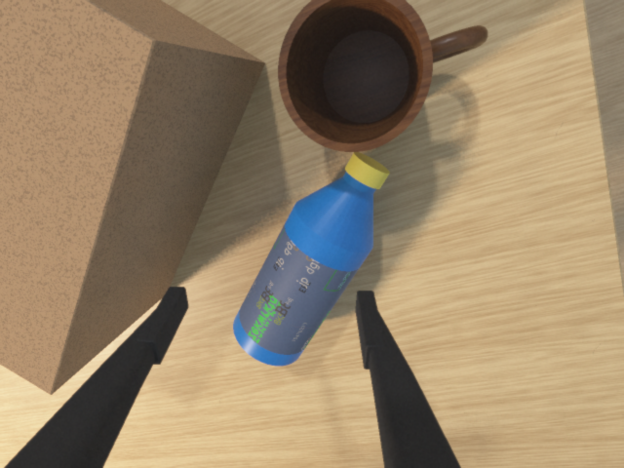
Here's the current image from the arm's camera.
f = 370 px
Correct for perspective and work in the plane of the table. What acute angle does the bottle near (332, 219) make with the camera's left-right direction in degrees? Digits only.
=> 62
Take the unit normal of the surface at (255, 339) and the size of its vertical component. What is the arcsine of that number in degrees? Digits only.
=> 77
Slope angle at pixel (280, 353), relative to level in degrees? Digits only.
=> 27
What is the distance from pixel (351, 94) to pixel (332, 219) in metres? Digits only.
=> 0.100
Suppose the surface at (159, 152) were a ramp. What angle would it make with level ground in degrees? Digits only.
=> 90
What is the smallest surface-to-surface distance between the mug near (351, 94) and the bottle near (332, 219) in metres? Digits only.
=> 0.010
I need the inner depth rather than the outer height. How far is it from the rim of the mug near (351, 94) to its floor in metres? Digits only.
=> 0.084
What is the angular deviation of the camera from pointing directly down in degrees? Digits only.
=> 24
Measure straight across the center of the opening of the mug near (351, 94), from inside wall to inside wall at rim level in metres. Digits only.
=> 0.074
